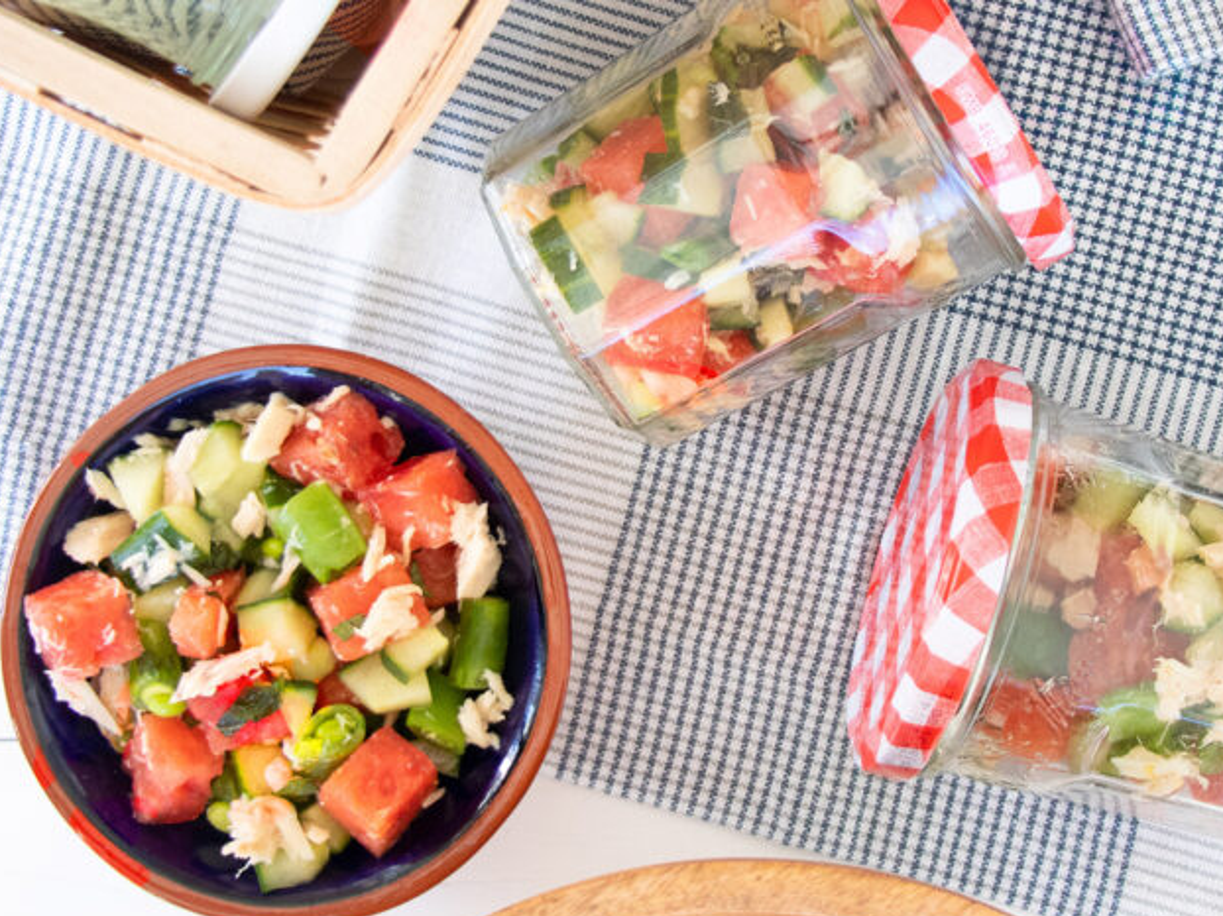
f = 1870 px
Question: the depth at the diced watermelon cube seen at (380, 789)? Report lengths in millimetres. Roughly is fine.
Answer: 374 mm

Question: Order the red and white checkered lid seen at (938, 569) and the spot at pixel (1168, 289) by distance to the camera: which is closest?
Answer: the red and white checkered lid seen at (938, 569)

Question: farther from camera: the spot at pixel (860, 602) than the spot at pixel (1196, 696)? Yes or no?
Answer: yes

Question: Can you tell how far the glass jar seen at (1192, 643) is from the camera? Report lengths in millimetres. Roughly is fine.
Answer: 350 mm

